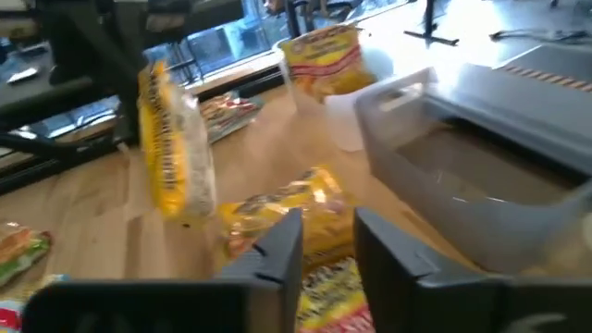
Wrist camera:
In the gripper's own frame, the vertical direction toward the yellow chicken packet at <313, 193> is down.
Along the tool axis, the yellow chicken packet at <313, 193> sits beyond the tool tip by 16.1 cm.
